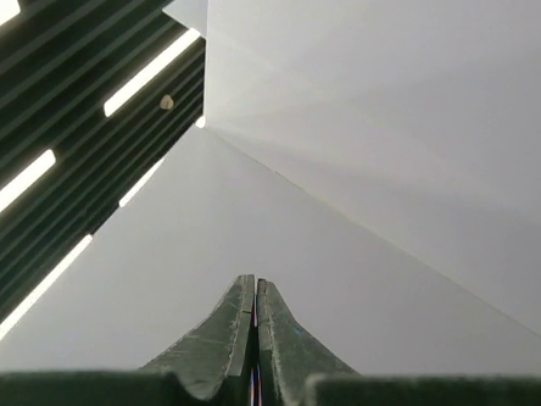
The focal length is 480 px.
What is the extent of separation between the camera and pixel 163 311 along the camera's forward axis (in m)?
0.755

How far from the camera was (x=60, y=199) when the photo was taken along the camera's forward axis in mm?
2613

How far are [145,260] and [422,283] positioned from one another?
489 mm

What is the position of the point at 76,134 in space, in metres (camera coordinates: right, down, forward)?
(-1.022, -0.358, 2.508)

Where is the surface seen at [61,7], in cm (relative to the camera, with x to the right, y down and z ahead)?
(-87.6, -81.6, 201.7)

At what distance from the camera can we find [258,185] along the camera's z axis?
89.8 centimetres

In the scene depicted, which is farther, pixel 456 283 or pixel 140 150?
pixel 140 150

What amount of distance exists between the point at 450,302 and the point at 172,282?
49.1cm

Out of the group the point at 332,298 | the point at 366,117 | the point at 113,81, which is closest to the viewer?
the point at 366,117

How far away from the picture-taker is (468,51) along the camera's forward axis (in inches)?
21.53

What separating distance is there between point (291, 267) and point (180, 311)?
8.05 inches

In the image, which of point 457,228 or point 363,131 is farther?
point 457,228

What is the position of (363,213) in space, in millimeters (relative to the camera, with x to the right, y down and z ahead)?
(167, 20, 863)

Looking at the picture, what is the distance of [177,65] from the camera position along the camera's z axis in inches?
122.85

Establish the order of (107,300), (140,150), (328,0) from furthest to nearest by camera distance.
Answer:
(140,150)
(107,300)
(328,0)

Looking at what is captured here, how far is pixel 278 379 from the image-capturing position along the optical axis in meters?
0.070

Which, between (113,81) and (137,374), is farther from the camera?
(113,81)

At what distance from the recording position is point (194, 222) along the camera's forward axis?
839 mm

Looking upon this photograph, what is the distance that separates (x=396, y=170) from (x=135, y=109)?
245.2cm

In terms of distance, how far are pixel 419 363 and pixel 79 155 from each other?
7.551 feet

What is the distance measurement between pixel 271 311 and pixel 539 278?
0.779 metres

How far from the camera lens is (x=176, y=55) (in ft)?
9.930

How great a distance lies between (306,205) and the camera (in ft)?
2.936
